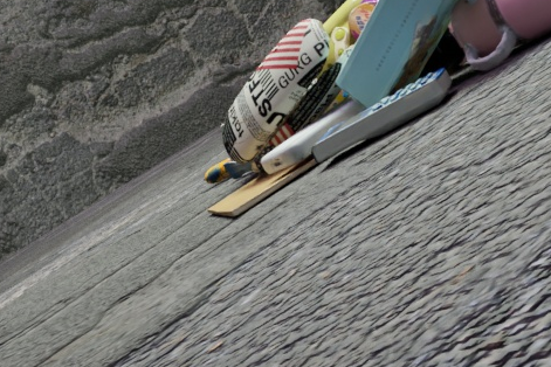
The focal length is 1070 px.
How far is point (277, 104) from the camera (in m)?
0.982
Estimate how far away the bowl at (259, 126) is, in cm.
115.9
